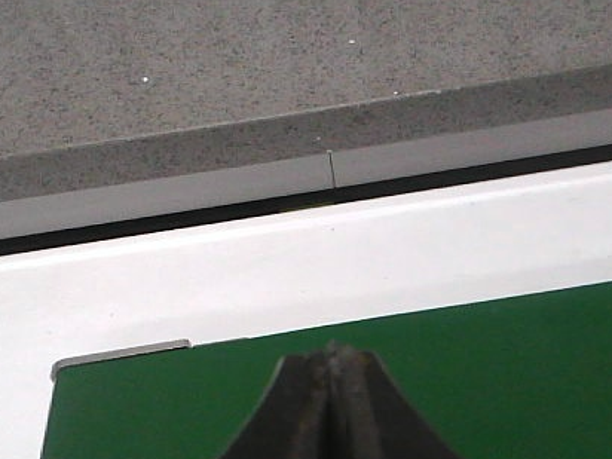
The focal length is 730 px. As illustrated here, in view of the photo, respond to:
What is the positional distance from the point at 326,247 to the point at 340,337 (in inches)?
5.82

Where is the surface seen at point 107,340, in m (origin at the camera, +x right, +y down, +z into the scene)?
(-0.137, 0.077, 0.509)

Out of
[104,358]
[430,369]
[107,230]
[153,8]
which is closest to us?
[430,369]

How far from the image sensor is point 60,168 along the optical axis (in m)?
0.523

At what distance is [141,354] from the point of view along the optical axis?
1.354ft

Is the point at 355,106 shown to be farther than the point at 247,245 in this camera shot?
No

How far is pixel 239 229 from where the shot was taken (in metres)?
0.567

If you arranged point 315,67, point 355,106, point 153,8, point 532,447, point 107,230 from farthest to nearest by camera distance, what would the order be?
1. point 153,8
2. point 107,230
3. point 315,67
4. point 355,106
5. point 532,447

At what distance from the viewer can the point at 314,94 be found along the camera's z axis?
517mm

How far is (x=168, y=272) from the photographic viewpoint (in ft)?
1.793

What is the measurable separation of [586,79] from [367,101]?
15.1 cm

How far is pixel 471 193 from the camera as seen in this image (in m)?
0.561

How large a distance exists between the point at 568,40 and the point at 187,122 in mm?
277

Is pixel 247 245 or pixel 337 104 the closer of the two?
pixel 337 104

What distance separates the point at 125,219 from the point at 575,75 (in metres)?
0.351

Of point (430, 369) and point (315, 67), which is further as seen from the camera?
point (315, 67)

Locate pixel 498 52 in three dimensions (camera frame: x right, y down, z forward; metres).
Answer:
(0.138, -0.127, 0.521)

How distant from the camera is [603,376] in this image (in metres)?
0.362

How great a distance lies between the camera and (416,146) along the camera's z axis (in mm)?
545

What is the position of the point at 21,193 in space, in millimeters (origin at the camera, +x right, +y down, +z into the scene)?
(-207, -26, 538)

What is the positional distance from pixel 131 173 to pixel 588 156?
355 millimetres

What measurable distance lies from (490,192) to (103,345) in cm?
30.7

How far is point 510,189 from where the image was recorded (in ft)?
1.828
